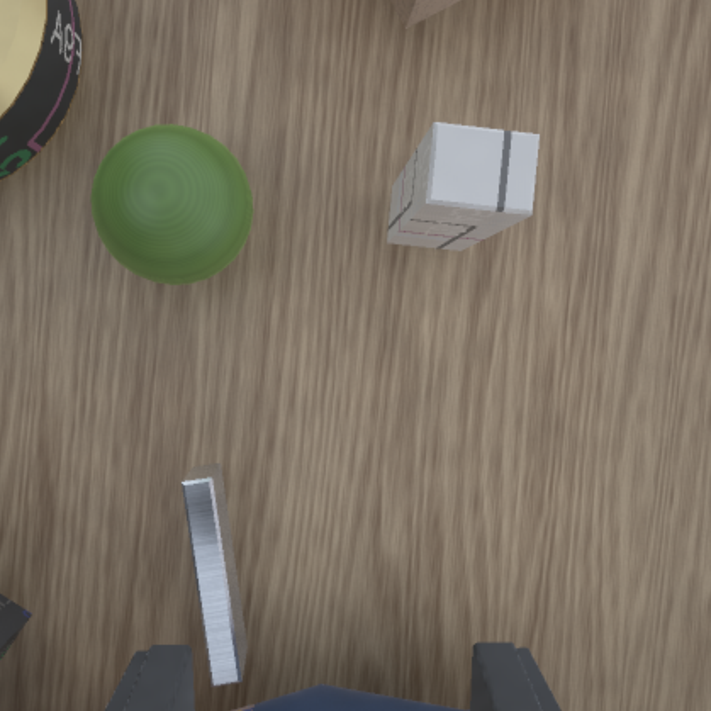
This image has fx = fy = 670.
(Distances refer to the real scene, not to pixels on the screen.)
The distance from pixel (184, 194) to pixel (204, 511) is 0.079 meters.
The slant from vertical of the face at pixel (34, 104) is 0°.
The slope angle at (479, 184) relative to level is 0°.
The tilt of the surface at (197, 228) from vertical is 54°.
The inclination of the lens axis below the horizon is 85°.
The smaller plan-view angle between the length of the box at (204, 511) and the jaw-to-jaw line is 82°.
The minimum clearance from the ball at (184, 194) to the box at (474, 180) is 0.037 meters.
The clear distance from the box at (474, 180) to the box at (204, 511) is 0.079 meters.
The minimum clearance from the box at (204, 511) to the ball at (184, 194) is 0.050 meters.
